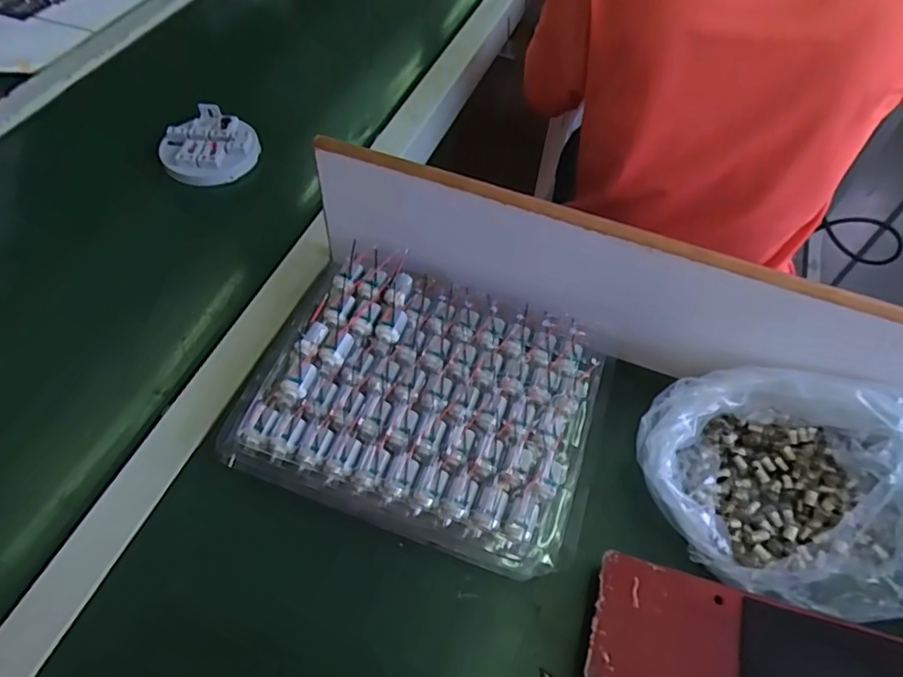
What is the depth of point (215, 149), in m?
0.63
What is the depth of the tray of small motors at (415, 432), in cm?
45.0
